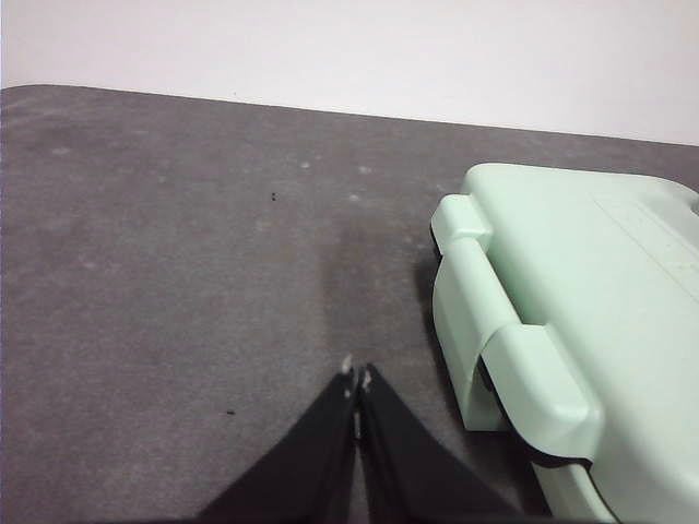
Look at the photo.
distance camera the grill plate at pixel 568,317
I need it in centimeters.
From the lens, the grill plate at pixel 568,317 is about 21cm away.

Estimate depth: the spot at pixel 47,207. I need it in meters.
The camera is separated from the spot at pixel 47,207 by 0.39m.

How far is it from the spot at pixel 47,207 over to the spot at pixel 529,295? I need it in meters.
Taking depth into account, the spot at pixel 47,207 and the spot at pixel 529,295 are 0.36m apart.

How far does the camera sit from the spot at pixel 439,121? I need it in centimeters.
The distance between the lens and the spot at pixel 439,121 is 71cm.

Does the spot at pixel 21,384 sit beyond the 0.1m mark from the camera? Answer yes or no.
yes

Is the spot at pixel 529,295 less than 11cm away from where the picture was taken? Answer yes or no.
no

